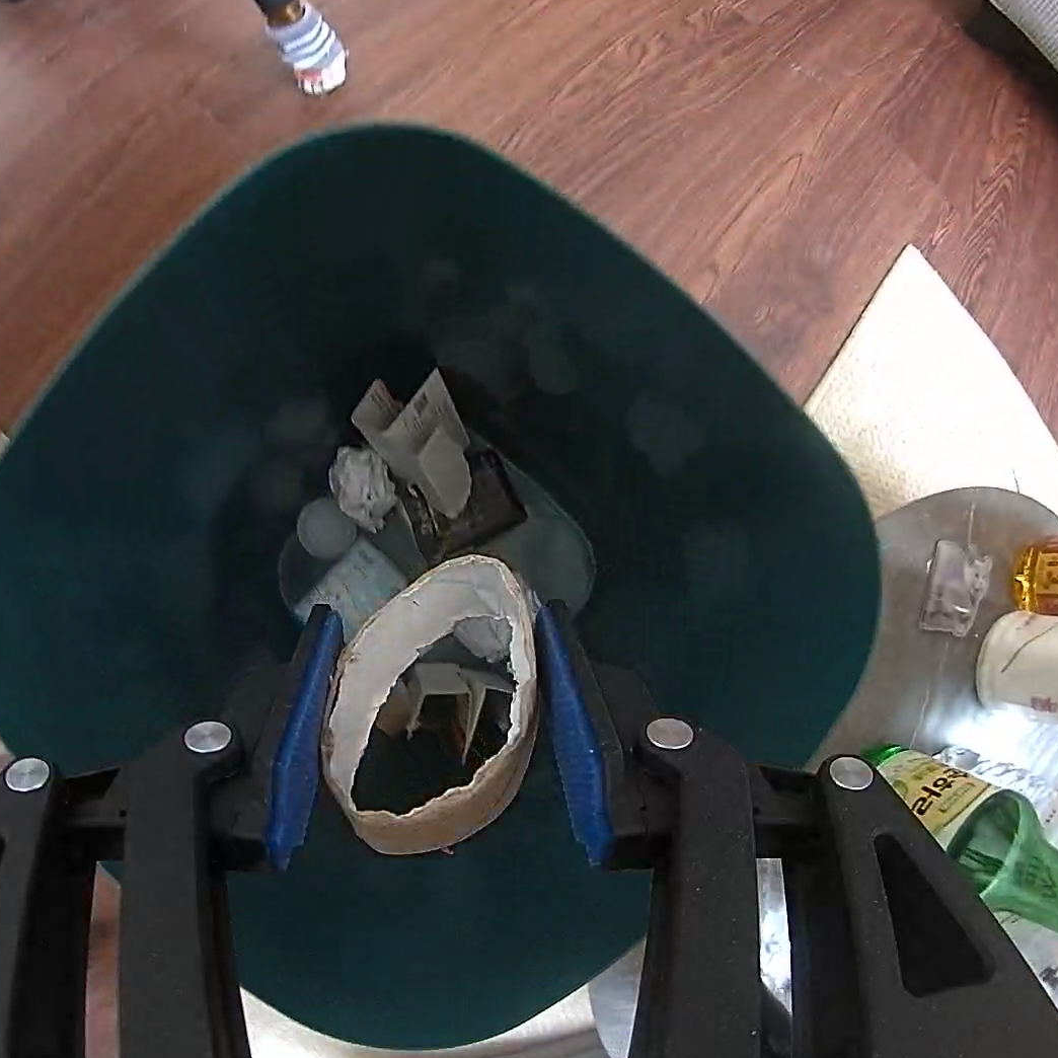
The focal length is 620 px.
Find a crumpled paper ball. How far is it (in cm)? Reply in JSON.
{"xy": [364, 482], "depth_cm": 38.1}
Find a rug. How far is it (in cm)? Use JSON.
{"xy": [936, 401], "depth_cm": 41.4}
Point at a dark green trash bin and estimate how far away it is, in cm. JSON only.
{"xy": [116, 584], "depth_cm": 22.6}
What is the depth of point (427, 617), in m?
0.124
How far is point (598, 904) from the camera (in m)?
0.145
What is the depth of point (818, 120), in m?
0.463
